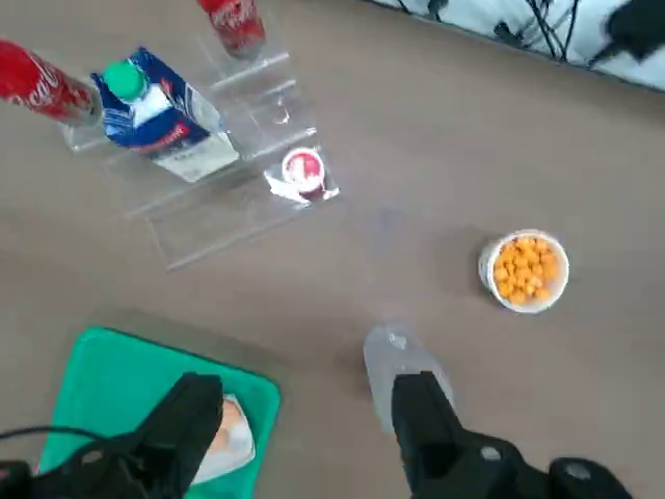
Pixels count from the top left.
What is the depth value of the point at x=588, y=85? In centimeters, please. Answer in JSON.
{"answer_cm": 62.2}

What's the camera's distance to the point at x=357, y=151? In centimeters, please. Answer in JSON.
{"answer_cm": 62.8}

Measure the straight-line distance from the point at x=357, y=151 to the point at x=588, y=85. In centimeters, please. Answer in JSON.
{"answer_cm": 37.5}

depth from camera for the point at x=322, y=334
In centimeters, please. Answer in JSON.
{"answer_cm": 65.0}

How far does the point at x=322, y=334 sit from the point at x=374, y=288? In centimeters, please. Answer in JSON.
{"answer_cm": 11.2}

